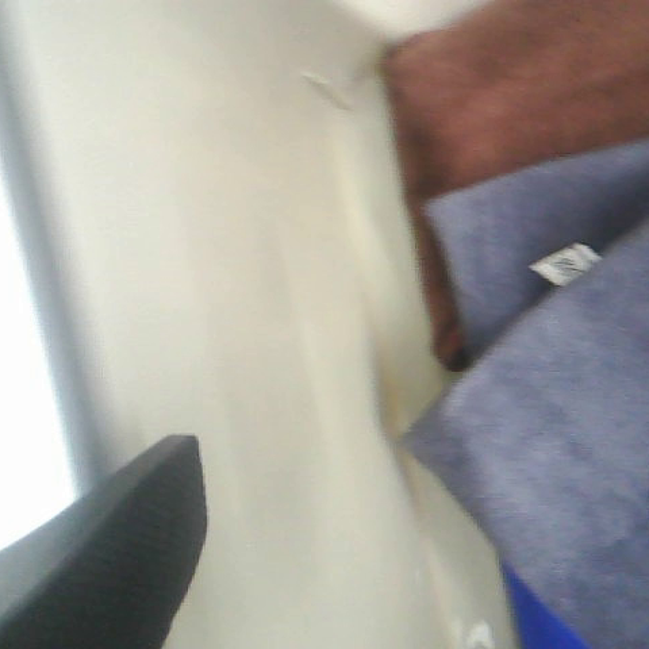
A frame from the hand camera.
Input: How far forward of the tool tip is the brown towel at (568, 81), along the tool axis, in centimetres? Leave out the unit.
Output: 21.5
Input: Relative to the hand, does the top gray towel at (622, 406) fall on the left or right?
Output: right
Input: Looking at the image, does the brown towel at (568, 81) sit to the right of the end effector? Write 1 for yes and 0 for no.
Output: 1
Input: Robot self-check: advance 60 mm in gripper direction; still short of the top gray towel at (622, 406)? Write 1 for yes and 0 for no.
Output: 1
